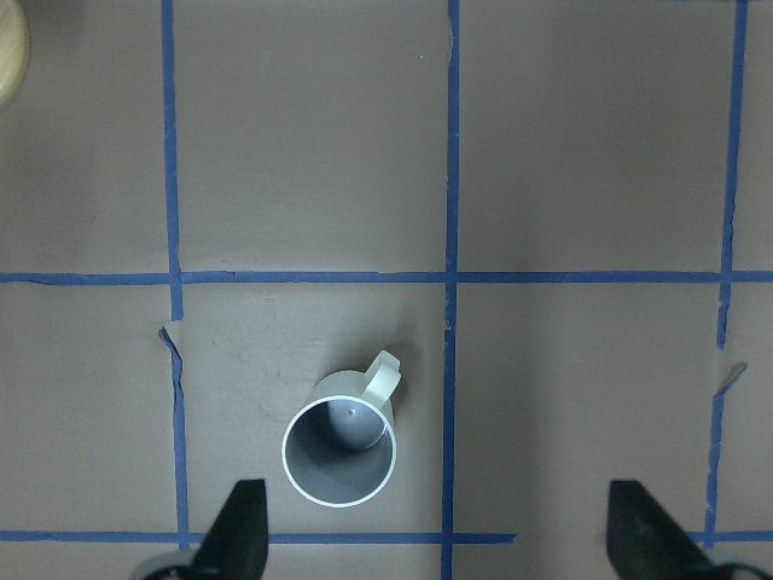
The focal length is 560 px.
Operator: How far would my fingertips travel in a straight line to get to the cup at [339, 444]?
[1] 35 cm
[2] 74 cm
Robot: 1
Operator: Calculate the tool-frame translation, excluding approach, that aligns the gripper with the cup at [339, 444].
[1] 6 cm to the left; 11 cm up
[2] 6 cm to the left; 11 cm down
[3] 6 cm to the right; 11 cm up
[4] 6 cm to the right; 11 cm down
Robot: 2
